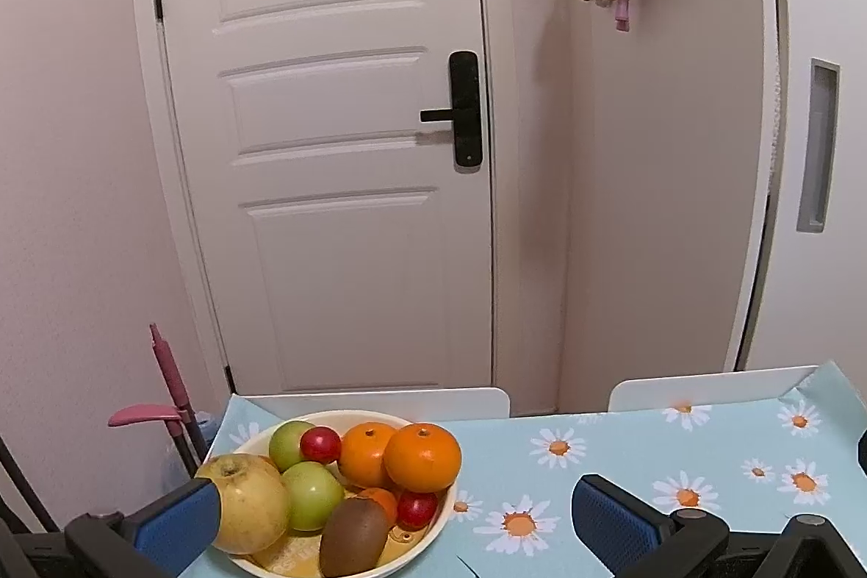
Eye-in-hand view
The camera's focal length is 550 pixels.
(1) How far away from the viewer does the yellow pear sit? In cm, please. Return JSON.
Solution: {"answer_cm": 35}
(2) Does the brown kiwi measure wider than 2 cm across? Return JSON.
Solution: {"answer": true}
(3) The white door or the brown kiwi: which one is nearer the camera? Return JSON.
Solution: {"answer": "brown kiwi"}
